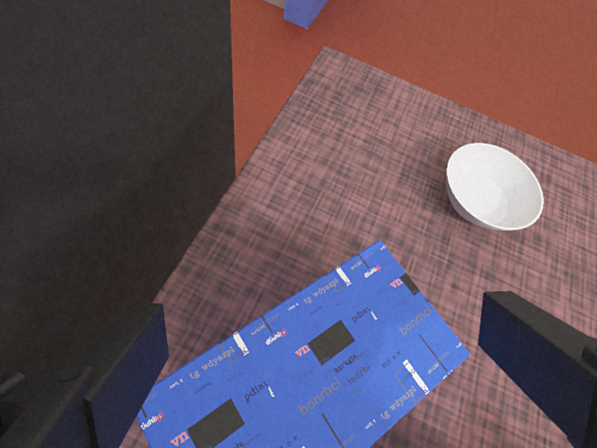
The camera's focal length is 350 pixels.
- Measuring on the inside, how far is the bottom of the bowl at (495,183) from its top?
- 2.4 centimeters
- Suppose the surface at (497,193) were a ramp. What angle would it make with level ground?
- 1 deg
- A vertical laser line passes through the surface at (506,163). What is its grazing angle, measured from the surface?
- 28 deg
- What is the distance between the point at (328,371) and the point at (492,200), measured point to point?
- 25.1 centimeters
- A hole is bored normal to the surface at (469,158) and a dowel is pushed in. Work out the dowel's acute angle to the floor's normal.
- 58 deg
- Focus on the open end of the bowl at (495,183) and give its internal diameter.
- 8.5 centimeters
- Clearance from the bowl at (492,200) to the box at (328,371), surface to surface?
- 11.7 centimeters
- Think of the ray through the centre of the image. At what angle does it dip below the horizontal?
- 63 deg
